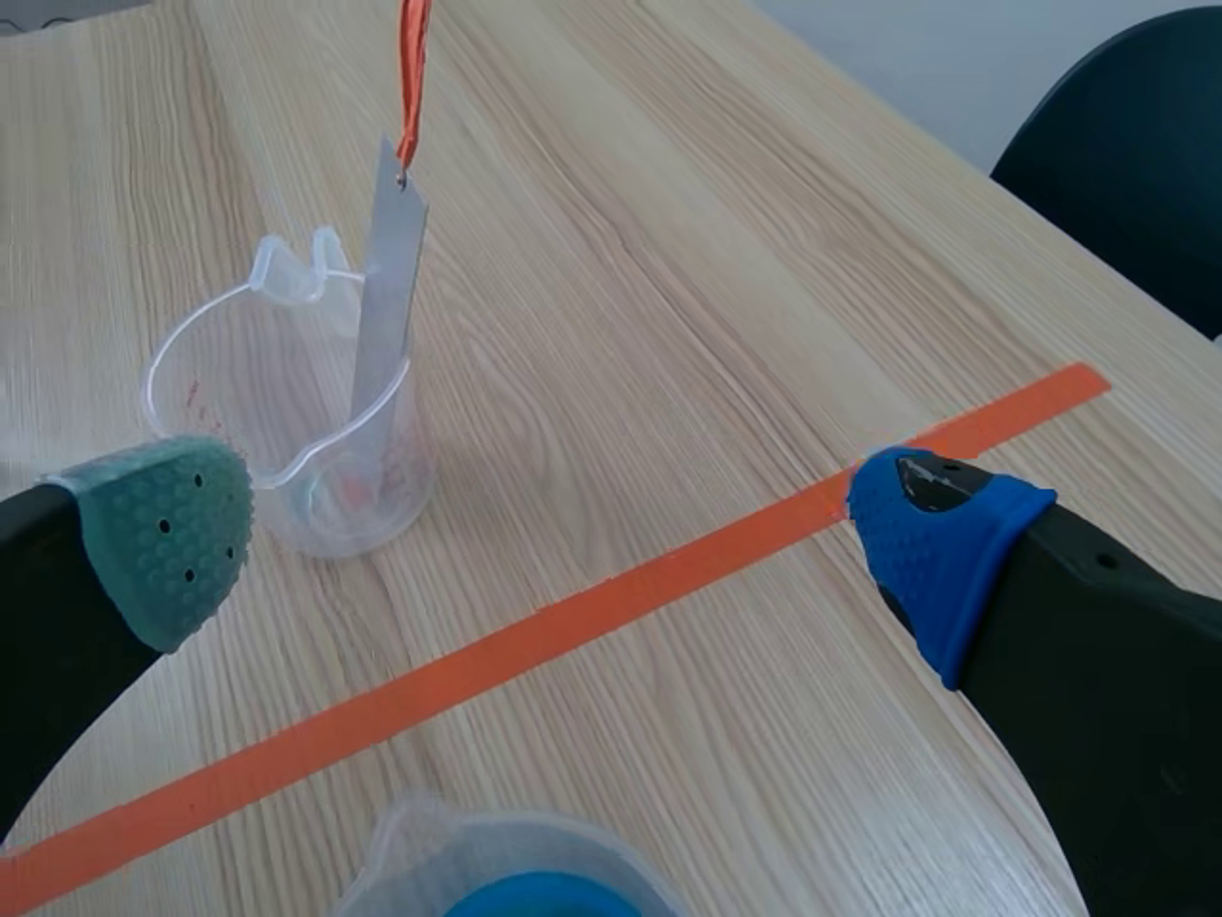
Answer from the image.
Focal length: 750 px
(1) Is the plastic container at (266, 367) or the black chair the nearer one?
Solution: The plastic container.
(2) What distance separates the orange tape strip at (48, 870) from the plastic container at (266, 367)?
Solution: 191 mm.
